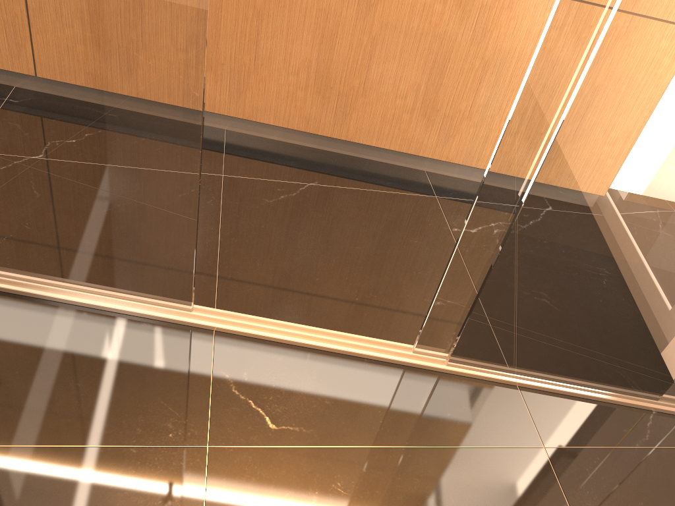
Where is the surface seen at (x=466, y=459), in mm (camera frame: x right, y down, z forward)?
(373, 598, 1691)

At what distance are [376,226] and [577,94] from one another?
4.11 feet

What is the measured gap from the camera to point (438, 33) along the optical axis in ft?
8.15

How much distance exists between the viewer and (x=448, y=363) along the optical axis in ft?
6.31

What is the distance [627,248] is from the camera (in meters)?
1.59

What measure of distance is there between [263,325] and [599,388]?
114cm

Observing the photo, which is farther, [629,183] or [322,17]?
[322,17]

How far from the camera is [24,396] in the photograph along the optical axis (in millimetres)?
1572

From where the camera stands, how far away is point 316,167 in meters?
2.78

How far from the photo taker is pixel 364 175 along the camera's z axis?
281 cm

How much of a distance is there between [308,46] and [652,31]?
5.23 ft

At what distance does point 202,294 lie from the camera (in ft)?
6.54

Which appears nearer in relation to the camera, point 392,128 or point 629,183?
point 629,183

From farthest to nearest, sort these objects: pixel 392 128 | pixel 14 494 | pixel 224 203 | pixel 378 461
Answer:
pixel 392 128 → pixel 224 203 → pixel 378 461 → pixel 14 494

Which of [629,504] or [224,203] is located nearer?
[629,504]

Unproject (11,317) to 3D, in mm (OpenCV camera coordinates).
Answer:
(-984, 194, 1764)

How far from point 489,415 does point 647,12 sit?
3.92 feet

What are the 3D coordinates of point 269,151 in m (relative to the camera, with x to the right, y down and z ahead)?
(-0.33, -0.49, 2.81)

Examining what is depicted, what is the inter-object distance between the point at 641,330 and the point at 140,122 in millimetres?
1557

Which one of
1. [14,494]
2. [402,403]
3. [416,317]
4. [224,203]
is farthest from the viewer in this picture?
[224,203]

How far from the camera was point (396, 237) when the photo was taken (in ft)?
8.09

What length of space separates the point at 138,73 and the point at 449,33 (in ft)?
4.99

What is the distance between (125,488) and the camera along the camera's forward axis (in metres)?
1.44
